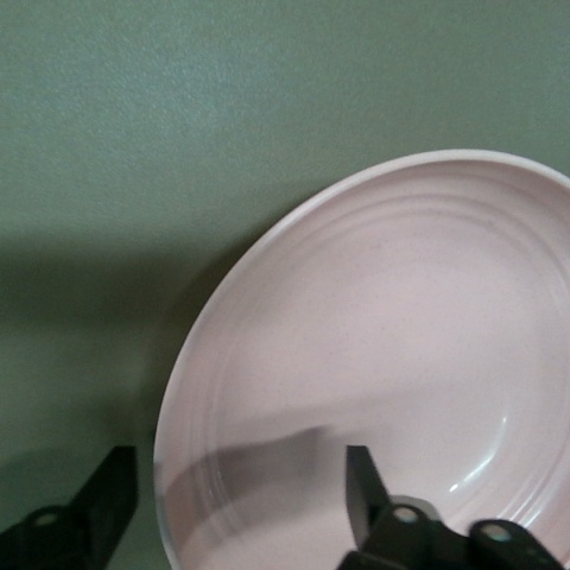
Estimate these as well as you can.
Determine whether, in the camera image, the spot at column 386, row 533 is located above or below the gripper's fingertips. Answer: below
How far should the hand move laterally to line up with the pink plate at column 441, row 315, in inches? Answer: 2.9 in right
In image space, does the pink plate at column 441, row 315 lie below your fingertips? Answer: no
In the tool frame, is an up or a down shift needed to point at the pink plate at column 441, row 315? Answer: up
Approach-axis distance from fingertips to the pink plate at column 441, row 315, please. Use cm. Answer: 1.2 cm
